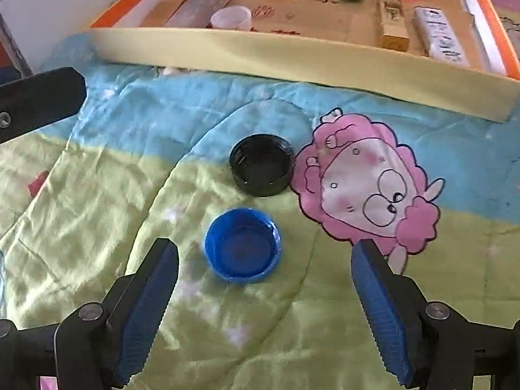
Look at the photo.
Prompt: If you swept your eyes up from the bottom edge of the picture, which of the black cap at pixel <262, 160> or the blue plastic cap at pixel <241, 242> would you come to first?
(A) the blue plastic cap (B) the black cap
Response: A

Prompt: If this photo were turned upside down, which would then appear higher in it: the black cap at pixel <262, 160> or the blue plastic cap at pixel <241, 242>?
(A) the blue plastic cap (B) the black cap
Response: A

